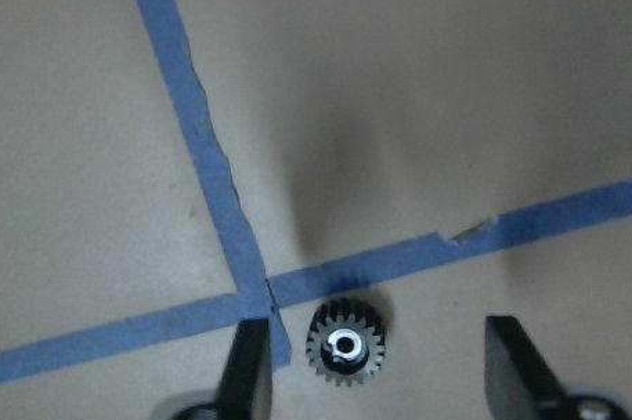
<question>I need the distance from the fingertips to the small black toothed bearing gear. In cm, please.</question>
<answer>1.8 centimetres.</answer>
